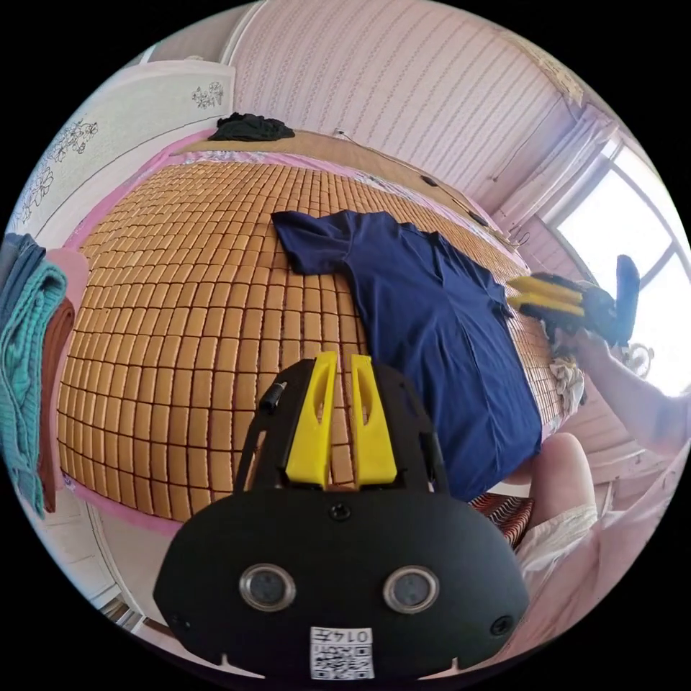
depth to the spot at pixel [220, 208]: 10.5 inches
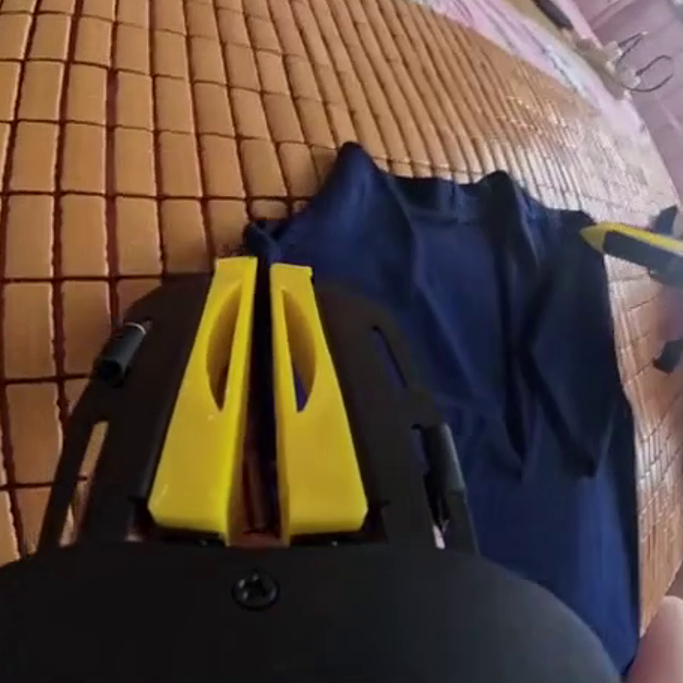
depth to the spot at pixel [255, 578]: 2.1 inches
